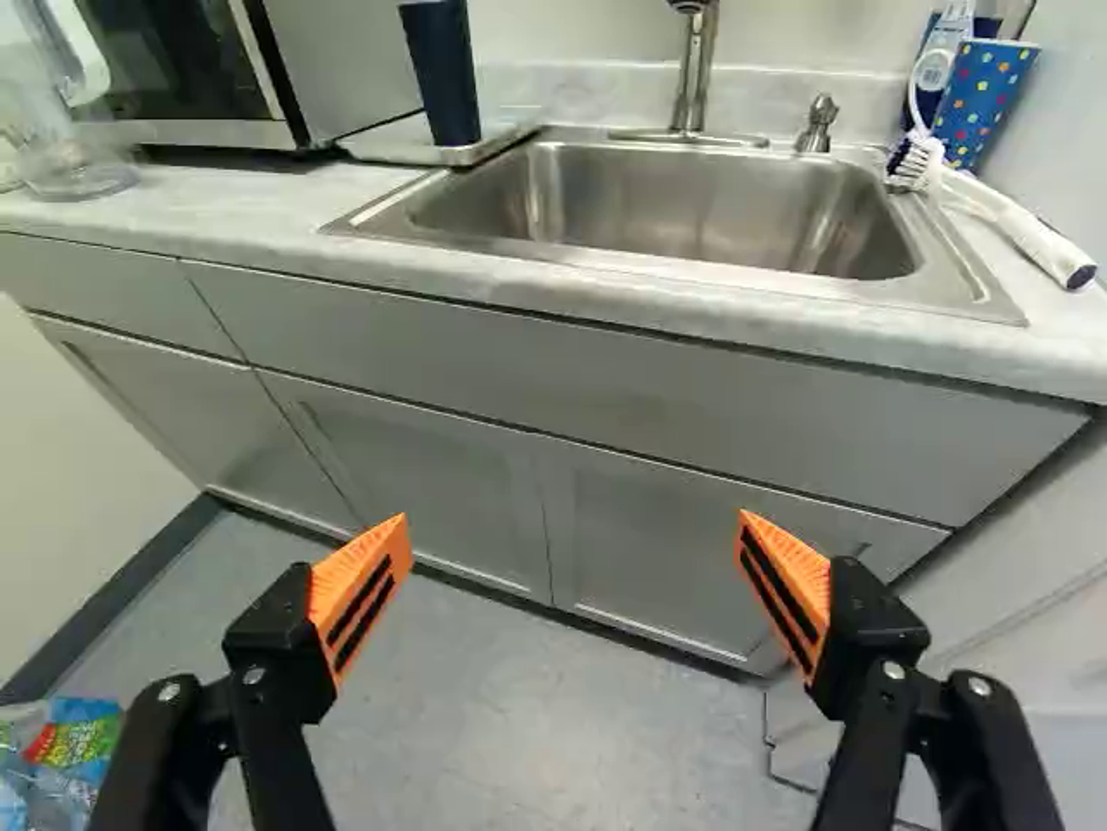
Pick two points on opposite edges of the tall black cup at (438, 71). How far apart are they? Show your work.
Physical size ≈ 7.3 cm
Opposite edges: (417, 74), (472, 68)
Size in pixels = √((472 - 417)² + (74 - 68)²) = 55 px
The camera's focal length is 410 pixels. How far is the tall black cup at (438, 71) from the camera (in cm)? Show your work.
Depth = focal length · physical size / size in pixels = 410 · 7.3 / 55 = 54.4 cm
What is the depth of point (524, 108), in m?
0.781
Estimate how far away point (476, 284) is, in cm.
38.2
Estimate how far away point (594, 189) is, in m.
0.725
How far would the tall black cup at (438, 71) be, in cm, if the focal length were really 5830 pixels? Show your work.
Depth = focal length · physical size / size in pixels = 5830 · 7.3 / 55 = 773.8 cm
